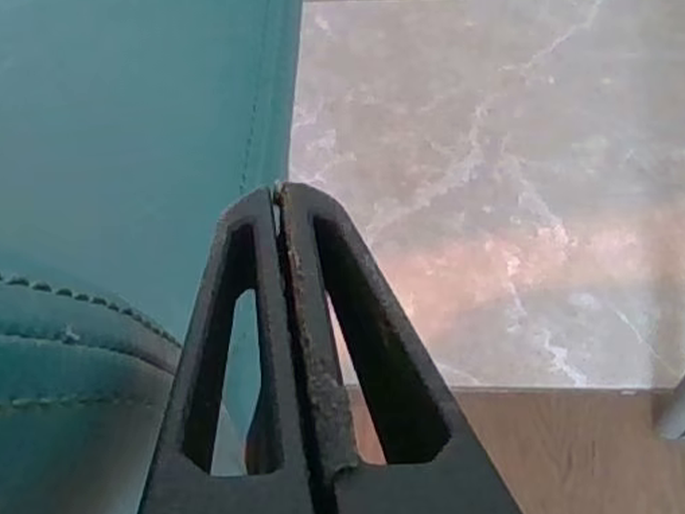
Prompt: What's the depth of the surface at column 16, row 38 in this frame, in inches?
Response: 11.4

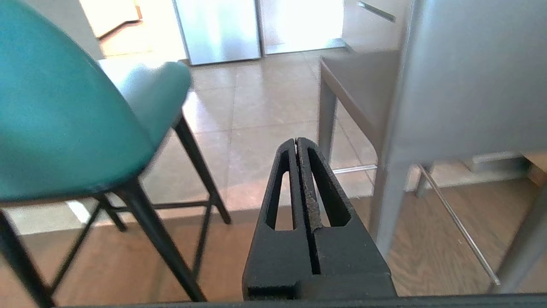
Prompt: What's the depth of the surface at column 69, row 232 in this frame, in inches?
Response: 41.7

